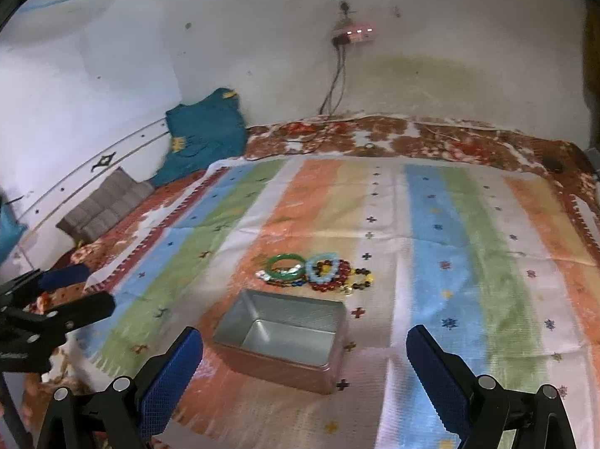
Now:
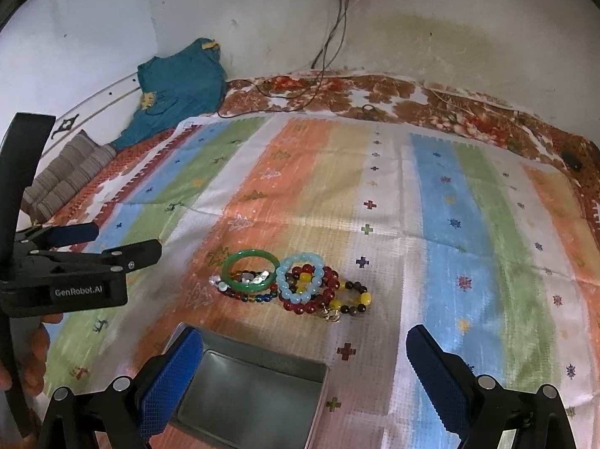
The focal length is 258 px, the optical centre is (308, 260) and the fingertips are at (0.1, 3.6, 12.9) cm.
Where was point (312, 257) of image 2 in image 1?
[330, 255]
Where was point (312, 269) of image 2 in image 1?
[331, 263]
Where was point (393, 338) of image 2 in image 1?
[391, 301]
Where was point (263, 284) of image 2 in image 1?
[296, 274]
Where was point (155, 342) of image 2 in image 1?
[213, 317]
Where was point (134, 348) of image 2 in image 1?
[194, 324]
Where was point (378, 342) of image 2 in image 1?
[381, 304]
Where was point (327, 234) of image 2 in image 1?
[340, 241]
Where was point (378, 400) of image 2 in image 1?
[382, 339]
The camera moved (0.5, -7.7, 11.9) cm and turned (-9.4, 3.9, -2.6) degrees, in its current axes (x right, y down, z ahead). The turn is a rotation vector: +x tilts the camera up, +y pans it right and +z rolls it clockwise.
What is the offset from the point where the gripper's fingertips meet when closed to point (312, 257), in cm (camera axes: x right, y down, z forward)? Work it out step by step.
In image 1: (330, 255)
Lens distortion: small
With the camera's turn undone = (330, 255) rotated by (9.4, -3.9, 2.6) degrees = (314, 213)
Disparity in y = 213 − 257 = -44 px
Pixels from centre = 213 − 260 = -47 px
Depth = (focal length × move down − pixels from centre × move ahead) ÷ disparity = (258 × (-7.7) − (-47) × 11.9) ÷ (-44) = (-1986.6 − (-559.3)) ÷ (-44) = -1427.3 ÷ (-44) = 32.4 cm
Right of the camera = (x − centre x) × depth ÷ focal length = (312 − 308) × 32.4 ÷ 258 = 0.5 cm
Down from the camera = (y − centre y) × depth ÷ focal length = (257 − 260) × 32.4 ÷ 258 = -0.4 cm
From the fingertips = (right, down, depth) − fingertips = (0.5, -0.4, 32.4) − (0.1, 3.6, 12.9) = (0.4, -4.0, 19.5) cm
Between the fingers? no
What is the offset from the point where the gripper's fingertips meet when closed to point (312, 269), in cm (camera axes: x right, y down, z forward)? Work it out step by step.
In image 1: (331, 263)
Lens distortion: small
With the camera's turn undone = (331, 263) rotated by (9.4, -3.9, 2.6) degrees = (314, 221)
Disparity in y = 221 − 269 = -48 px
Pixels from centre = 221 − 260 = -39 px
Depth = (focal length × move down − pixels from centre × move ahead) ÷ disparity = (258 × (-7.7) − (-39) × 11.9) ÷ (-48) = (-1986.6 − (-464.1)) ÷ (-48) = -1522.5 ÷ (-48) = 31.7 cm
Right of the camera = (x − centre x) × depth ÷ focal length = (312 − 308) × 31.7 ÷ 258 = 0.5 cm
Down from the camera = (y − centre y) × depth ÷ focal length = (269 − 260) × 31.7 ÷ 258 = 1.1 cm
From the fingertips = (right, down, depth) − fingertips = (0.5, 1.1, 31.7) − (0.1, 3.6, 12.9) = (0.4, -2.5, 18.8) cm
Between the fingers? no
